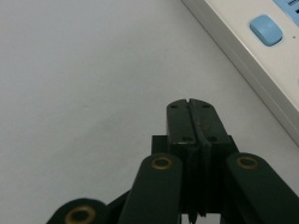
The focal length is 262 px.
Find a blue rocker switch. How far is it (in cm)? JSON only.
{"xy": [264, 29], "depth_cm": 14.3}
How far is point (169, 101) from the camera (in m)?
0.169
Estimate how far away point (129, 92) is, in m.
0.173
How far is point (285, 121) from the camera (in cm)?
14.9
